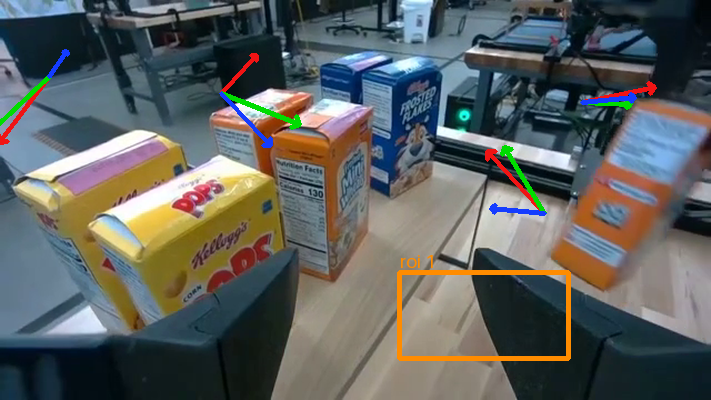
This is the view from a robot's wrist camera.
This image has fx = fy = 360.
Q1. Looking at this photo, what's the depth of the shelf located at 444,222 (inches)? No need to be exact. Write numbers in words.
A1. thirteen inches

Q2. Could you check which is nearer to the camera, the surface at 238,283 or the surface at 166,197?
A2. the surface at 238,283

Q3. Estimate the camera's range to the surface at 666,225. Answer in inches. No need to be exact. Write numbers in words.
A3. ten inches

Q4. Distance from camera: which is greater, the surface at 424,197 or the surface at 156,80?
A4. the surface at 156,80

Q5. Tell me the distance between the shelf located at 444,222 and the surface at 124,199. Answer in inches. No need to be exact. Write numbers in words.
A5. ten inches

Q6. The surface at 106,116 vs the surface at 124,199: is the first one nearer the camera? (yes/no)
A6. no

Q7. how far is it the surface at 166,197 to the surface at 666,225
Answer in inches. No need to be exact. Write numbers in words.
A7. twelve inches

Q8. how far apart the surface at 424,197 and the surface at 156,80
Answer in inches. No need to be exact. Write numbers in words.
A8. one hundred thirty-five inches

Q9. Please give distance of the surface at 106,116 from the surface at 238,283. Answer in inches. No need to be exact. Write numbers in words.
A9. one hundred sixty-three inches

